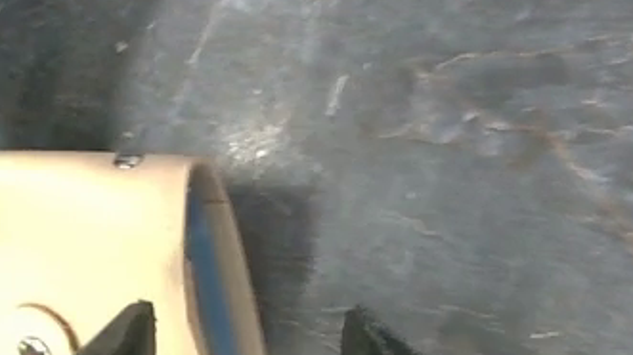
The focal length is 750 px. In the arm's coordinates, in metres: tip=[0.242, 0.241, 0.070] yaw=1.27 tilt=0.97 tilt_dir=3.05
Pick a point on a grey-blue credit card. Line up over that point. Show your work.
Grey-blue credit card: pixel (205, 273)
Where the gripper would land: (307, 308)
Gap right in the image ≈ -0.017 m
Gap up in the image ≈ 0.010 m
Image right, in the arm's axes = (cos(yaw), sin(yaw)) = (cos(1.27), sin(1.27)) = (0.296, 0.955)
Image up, in the arm's axes = (-sin(yaw), cos(yaw)) = (-0.955, 0.296)
Move = gap right × image right + gap up × image up = -0.017 × (0.296, 0.955) + 0.010 × (-0.955, 0.296) = (-0.015, -0.013) m
Target = tip + move = (0.242, 0.241) + (-0.015, -0.013) = (0.227, 0.228) m
Distance to move = √((-0.015)² + (-0.013)²) = 0.01985 m
Already lined up (within 0.02 m)? 0.01985 < 0.02, so yes
